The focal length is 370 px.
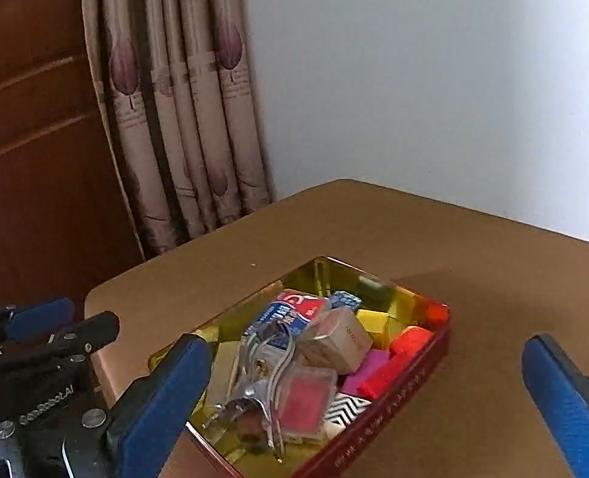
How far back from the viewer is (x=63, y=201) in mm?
885

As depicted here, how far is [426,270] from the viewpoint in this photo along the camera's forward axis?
460 millimetres

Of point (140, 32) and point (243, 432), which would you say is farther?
point (140, 32)

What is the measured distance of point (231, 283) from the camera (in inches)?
19.99

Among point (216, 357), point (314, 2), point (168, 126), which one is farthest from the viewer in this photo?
point (168, 126)

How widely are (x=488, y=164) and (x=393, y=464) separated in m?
0.497

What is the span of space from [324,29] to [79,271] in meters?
0.891

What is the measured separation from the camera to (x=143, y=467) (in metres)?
0.071

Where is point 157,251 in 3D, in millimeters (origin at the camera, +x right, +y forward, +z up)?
(-376, 977, -34)

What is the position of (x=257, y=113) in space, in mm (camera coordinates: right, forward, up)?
(-115, 1018, 352)

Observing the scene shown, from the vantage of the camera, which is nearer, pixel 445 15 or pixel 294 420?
pixel 294 420

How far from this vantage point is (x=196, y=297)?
48.9 centimetres

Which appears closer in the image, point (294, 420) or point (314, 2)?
point (294, 420)

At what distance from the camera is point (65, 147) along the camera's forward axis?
0.861 metres

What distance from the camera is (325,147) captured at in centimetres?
85.3

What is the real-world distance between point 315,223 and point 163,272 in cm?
26.6

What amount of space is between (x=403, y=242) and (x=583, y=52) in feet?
1.291

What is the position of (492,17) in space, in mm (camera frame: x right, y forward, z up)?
(281, 433, 341)

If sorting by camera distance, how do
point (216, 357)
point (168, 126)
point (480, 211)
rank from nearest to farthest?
point (216, 357) < point (480, 211) < point (168, 126)

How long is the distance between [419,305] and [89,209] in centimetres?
92.0

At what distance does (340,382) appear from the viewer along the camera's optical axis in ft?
1.005

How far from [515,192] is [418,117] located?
0.223 meters

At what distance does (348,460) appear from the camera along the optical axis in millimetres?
239
